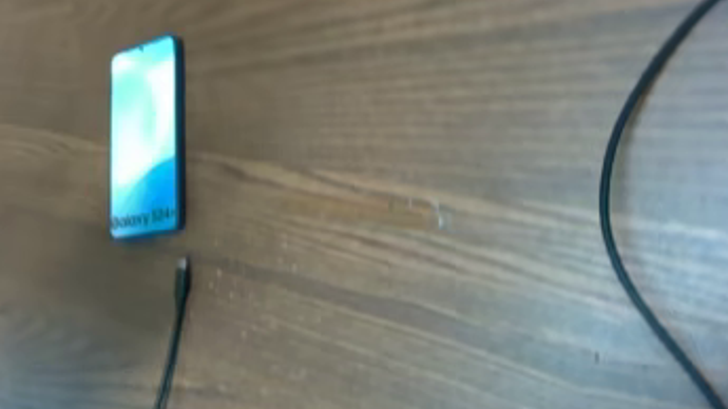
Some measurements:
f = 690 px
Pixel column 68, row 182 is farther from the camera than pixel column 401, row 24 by 5.4 inches.
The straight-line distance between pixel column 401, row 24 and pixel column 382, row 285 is 6.6 inches.
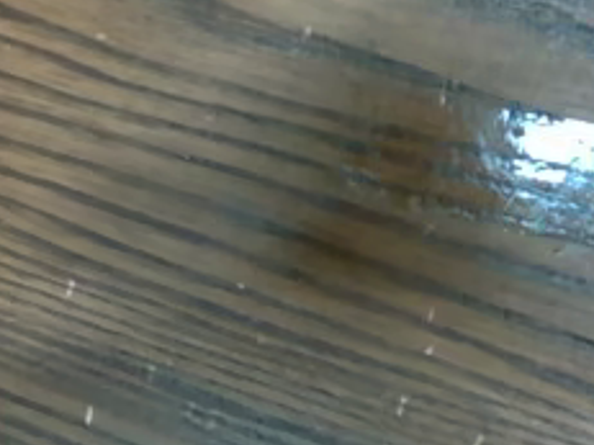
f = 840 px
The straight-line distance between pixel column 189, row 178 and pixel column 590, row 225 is 2.4 inches.
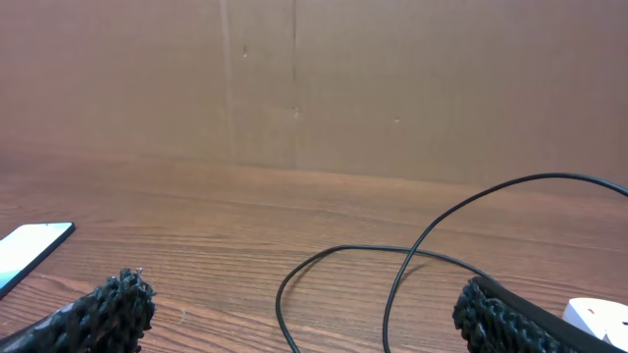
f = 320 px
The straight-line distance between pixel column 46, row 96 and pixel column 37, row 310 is 24.7 inches.
